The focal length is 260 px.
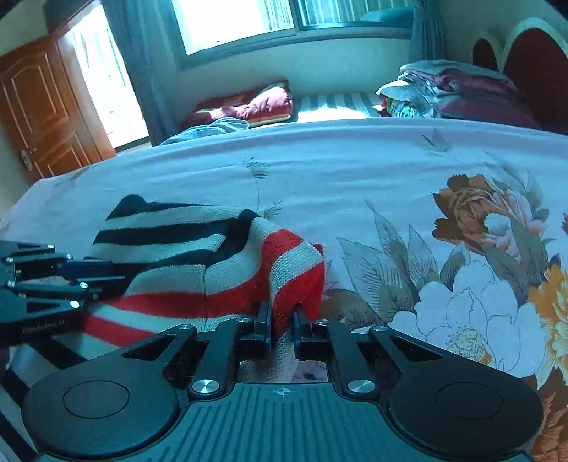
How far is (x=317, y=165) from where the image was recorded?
11.37 inches

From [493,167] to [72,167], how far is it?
2654 millimetres

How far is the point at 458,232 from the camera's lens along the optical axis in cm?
18.7

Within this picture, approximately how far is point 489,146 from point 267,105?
3.718 ft

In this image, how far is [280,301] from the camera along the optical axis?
4.82 inches

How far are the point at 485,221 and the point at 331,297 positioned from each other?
0.159 m

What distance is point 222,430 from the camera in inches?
1.69

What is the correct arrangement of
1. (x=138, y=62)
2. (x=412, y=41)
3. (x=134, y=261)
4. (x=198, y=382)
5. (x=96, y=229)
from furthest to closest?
(x=138, y=62) → (x=412, y=41) → (x=96, y=229) → (x=134, y=261) → (x=198, y=382)

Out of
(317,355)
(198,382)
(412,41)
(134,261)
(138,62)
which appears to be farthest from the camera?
(138,62)

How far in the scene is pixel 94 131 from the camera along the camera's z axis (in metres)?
1.909

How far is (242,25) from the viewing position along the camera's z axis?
1.341m

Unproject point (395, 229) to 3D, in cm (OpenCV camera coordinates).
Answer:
(9.3, -1.4, 20.5)

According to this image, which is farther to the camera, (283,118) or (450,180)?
(283,118)

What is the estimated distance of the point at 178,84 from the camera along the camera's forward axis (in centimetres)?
153.3

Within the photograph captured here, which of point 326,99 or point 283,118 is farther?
point 326,99

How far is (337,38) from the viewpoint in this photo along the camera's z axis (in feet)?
4.061

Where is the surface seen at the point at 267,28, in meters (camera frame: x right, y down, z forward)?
(-0.101, -1.453, 1.333)

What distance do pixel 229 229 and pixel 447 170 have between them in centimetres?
23.6

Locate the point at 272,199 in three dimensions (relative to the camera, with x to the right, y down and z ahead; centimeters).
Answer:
(-1.0, -4.6, 26.2)

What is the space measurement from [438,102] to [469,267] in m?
0.733

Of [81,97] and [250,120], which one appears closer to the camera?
[250,120]

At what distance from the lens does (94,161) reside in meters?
1.966

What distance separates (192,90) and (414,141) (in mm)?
1776
